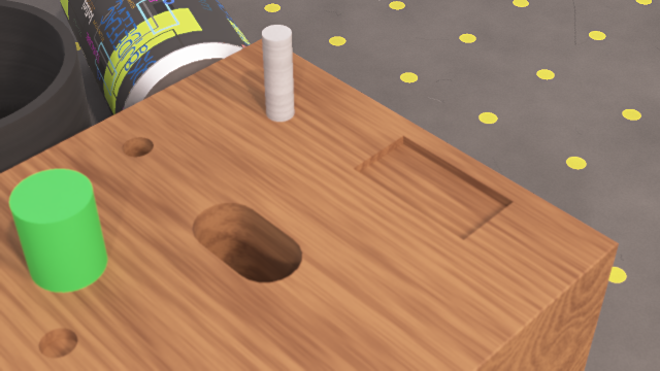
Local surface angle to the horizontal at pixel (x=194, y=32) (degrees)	6
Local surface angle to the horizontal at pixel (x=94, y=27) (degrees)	59
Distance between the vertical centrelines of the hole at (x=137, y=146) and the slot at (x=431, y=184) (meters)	0.097
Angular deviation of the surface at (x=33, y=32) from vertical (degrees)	0
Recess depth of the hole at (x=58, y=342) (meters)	0.005
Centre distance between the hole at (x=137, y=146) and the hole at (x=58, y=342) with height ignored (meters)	0.083
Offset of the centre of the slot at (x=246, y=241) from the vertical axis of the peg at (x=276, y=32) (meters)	0.063
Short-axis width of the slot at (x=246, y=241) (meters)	0.021
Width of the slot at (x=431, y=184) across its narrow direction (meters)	0.024
